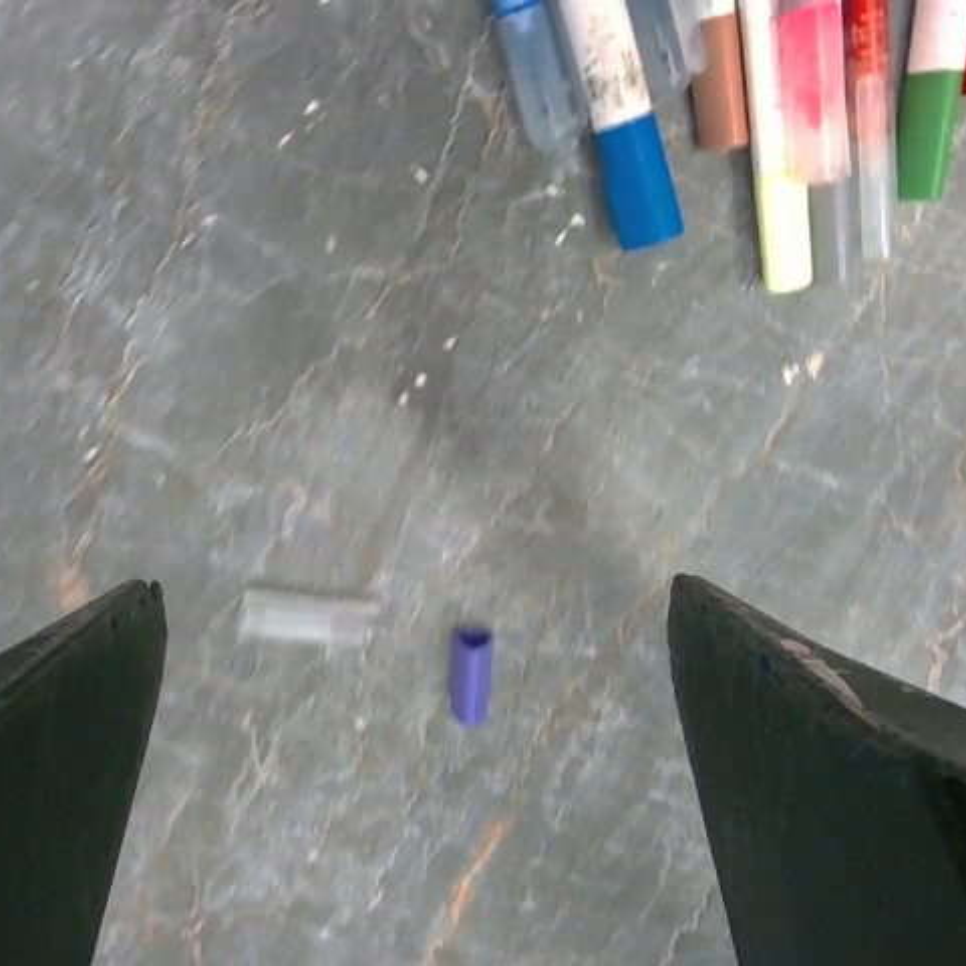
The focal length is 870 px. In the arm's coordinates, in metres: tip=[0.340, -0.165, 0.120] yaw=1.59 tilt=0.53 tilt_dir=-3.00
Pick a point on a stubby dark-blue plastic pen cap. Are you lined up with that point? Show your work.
Stubby dark-blue plastic pen cap: pixel (626, 145)
Spot straight below the gripper: (443, 417)
Error right in the picture ≈ 0.045 m
Error up in the picture ≈ 0.073 m
Picture right, in the arm's axes = (cos(yaw), sin(yaw)) = (cos(1.59), sin(1.59)) = (-0.019, 1.000)
Picture up, in the arm's axes = (-sin(yaw), cos(yaw)) = (-1.000, -0.019)
Move = error right × picture right + error up × picture up = 0.045 × (-0.019, 1.000) + 0.073 × (-1.000, -0.019) = (-0.074, 0.044) m
New position = tip + move = (0.340, -0.165) + (-0.074, 0.044) = (0.266, -0.121) m
Length of the move = √((-0.074)² + 0.044²) = 0.086 m
Lined up (within 0.02 m)? 0.086 ≥ 0.02, so no
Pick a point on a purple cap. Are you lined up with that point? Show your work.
Purple cap: pixel (471, 638)
Spot straight below the gripper: (443, 417)
Error right in the picture ≈ 0.010 m
Error up in the picture ≈ -0.073 m
Picture right, in the arm's axes = (cos(yaw), sin(yaw)) = (cos(1.59), sin(1.59)) = (-0.019, 1.000)
Picture up, in the arm's axes = (-sin(yaw), cos(yaw)) = (-1.000, -0.019)
Move = error right × picture right + error up × picture up = 0.010 × (-0.019, 1.000) + (-0.073) × (-1.000, -0.019) = (0.073, 0.011) m
New position = tip + move = (0.340, -0.165) + (0.073, 0.011) = (0.413, -0.154) m
Length of the move = √(0.073² + 0.011²) = 0.074 m
Lined up (within 0.02 m)? 0.074 ≥ 0.02, so no
